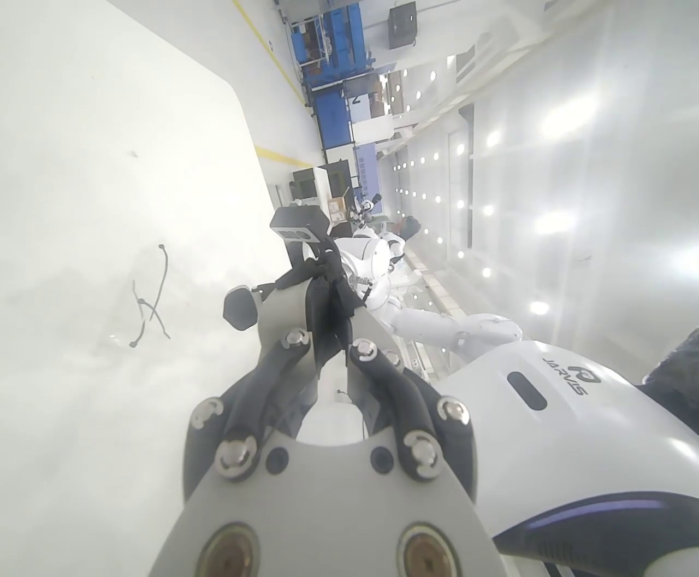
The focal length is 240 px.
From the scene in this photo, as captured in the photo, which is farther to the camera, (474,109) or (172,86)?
(474,109)

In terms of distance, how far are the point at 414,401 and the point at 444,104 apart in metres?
7.137

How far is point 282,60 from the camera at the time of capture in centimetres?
387.8

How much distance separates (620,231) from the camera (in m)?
3.080

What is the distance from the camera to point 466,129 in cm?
522.7

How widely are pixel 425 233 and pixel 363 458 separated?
23.166 feet

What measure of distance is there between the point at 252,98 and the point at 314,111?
3.444 meters

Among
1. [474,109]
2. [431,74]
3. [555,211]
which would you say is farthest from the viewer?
[431,74]

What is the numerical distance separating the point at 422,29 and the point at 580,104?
2.776 metres

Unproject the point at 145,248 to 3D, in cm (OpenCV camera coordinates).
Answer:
(-24.6, -4.9, 31.4)

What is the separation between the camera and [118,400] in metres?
0.253

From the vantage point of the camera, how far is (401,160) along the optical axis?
6.421 m

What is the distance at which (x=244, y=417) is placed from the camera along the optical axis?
6.7 centimetres

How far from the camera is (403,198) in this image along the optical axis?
660.1 centimetres

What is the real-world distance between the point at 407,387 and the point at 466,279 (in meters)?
6.489

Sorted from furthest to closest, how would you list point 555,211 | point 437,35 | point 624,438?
point 437,35, point 555,211, point 624,438

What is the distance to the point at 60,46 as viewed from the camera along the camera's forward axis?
0.256 meters

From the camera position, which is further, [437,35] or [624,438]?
[437,35]

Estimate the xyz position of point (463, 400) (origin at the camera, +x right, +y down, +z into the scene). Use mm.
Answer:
(219, 196, 418)

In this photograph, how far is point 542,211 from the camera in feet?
13.013

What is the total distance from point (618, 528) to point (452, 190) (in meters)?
6.762

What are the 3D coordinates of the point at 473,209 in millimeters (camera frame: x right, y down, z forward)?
(3048, -1712, 5409)

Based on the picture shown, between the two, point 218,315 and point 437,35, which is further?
point 437,35
